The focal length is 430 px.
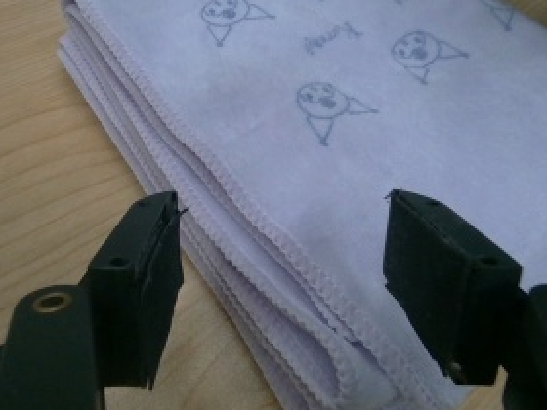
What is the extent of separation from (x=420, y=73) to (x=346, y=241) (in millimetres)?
84

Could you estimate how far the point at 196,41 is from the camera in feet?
0.524

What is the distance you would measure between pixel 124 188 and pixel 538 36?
0.179m

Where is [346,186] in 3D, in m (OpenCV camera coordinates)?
(0.023, -0.006, 0.137)

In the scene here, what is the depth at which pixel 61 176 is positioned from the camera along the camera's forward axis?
0.153 meters

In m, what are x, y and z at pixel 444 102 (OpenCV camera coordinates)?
(0.063, -0.038, 0.161)

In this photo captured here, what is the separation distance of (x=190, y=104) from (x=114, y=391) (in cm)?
9.3

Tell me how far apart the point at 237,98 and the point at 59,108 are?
7.9cm

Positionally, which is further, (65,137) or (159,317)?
(65,137)

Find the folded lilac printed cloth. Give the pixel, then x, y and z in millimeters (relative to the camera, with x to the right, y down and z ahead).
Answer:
[372,112], at (35, -33, 155)

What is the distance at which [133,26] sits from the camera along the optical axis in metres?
0.155

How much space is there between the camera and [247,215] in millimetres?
123

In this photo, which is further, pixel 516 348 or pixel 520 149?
pixel 520 149

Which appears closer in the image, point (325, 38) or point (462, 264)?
point (462, 264)

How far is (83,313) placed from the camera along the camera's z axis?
0.061 meters

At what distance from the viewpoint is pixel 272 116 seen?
5.75 inches

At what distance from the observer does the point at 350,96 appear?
0.516 ft

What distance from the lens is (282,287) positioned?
0.377ft
